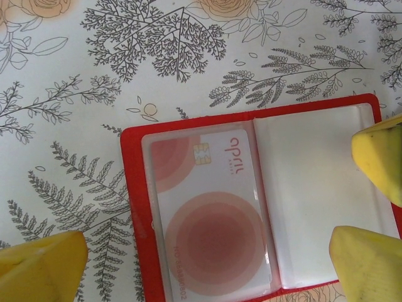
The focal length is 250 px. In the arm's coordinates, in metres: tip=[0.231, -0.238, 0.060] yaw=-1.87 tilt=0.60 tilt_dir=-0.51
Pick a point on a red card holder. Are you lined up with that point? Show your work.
Red card holder: at (143, 212)
Spot straight below the gripper: (197, 224)
Error right in the picture ≈ -0.029 m
Error up in the picture ≈ 0.007 m
Picture right, in the arm's axes = (cos(yaw), sin(yaw)) = (cos(-1.87), sin(-1.87)) = (-0.295, -0.956)
Picture up, in the arm's axes = (-sin(yaw), cos(yaw)) = (0.956, -0.295)
Move = error right * picture right + error up * picture up = -0.029 * (-0.295, -0.956) + 0.007 * (0.956, -0.295) = (0.015, 0.026) m
New position = tip + move = (0.231, -0.238) + (0.015, 0.026) = (0.246, -0.212) m
Distance to move = sqrt(0.015^2 + 0.026^2) = 0.030 m
Lined up (within 0.02 m)? 0.030 >= 0.02, so no
